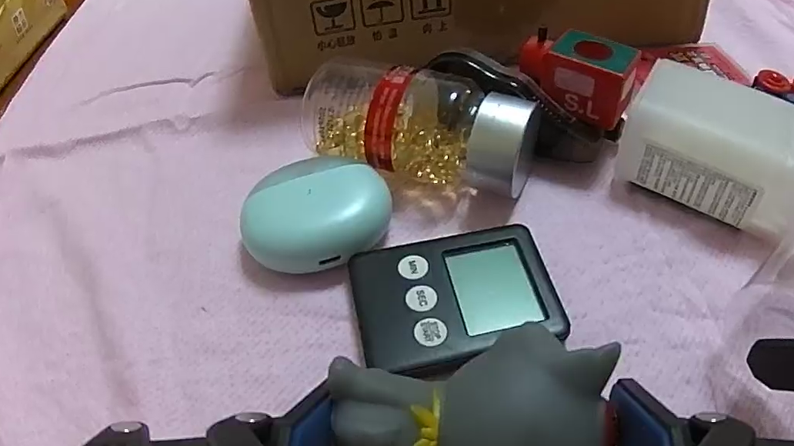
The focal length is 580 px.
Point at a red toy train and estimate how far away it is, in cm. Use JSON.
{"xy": [581, 83], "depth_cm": 23.1}
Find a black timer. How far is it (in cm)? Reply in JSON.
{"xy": [458, 298], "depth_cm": 19.5}
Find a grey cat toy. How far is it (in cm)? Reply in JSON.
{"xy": [488, 429], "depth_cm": 12.6}
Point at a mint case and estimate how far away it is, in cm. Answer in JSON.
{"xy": [315, 214], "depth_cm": 20.2}
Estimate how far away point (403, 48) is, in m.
0.28
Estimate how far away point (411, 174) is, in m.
0.23
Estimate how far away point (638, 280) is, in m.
0.21
